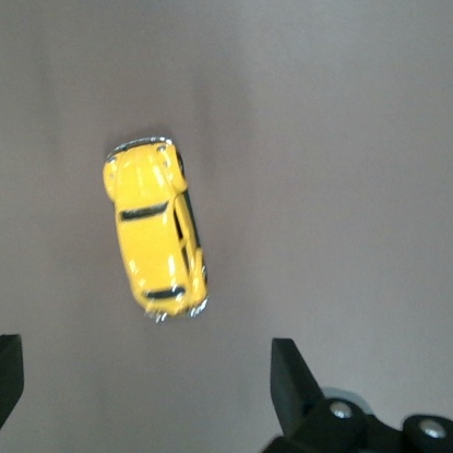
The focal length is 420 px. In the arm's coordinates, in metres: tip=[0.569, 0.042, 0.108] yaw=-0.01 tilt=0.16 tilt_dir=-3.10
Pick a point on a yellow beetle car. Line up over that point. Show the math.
Yellow beetle car: at (145, 180)
Going straight down, the gripper lands at: (179, 281)
Gap right in the picture ≈ -0.020 m
Gap up in the picture ≈ 0.057 m
Picture right, in the arm's axes = (cos(yaw), sin(yaw)) = (cos(-0.01), sin(-0.01)) = (1.000, -0.010)
Picture up, in the arm's axes = (-sin(yaw), cos(yaw)) = (0.010, 1.000)
Move = gap right × picture right + gap up × picture up = -0.020 × (1.000, -0.010) + 0.057 × (0.010, 1.000) = (-0.019, 0.057) m
New position = tip + move = (0.569, 0.042) + (-0.019, 0.057) = (0.550, 0.099) m
Length of the move = √((-0.019)² + 0.057²) = 0.060 m
Lined up to begin with (within 0.02 m)? 0.060 ≥ 0.02, so no
